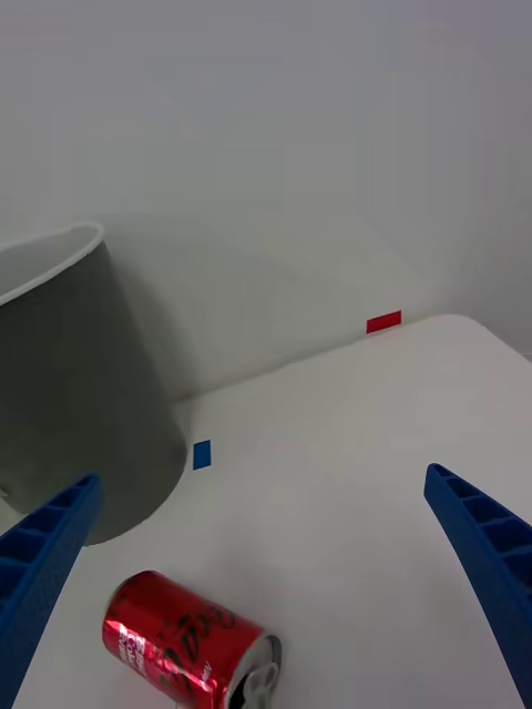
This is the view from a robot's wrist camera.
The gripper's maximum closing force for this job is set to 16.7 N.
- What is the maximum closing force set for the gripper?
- 16.7 N
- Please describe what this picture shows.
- A red soda can lies on its side on a white surface near a gray bin, with small blue and red markers by the wall and two blue gripper fingers at the edges.
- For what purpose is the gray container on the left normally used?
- Holding waste or other items
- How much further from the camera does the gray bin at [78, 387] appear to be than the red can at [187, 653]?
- 7.8 centimetres
